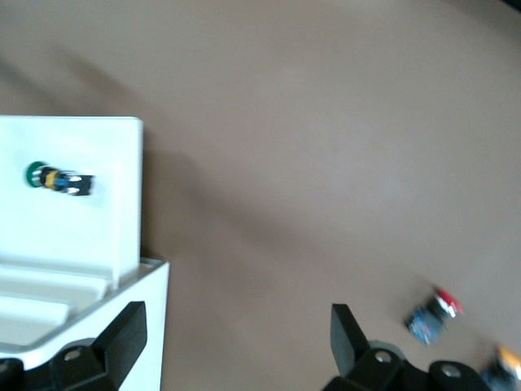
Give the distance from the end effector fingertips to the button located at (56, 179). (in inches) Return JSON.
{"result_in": 15.1}

